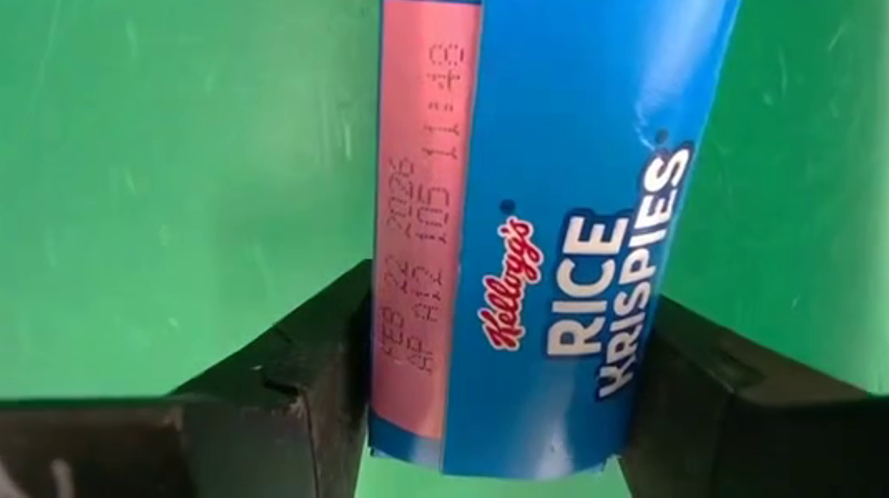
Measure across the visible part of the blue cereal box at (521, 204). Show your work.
Physical span ≈ 4.0 cm
Edges: (376, 193), (678, 217)
Apparent span = √((678 - 376)² + (217 - 193)²) = 303 px
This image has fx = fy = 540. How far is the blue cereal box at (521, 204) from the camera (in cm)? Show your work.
Depth = focal length · physical span / apparent span = 540 · 4.0 / 303 = 7.1 cm
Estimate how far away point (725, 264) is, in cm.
22.2
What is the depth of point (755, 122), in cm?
22.0
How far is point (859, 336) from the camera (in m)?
0.232
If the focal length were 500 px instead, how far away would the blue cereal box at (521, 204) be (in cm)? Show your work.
Depth = focal length · physical span / apparent span = 500 · 4.0 / 303 = 6.6 cm
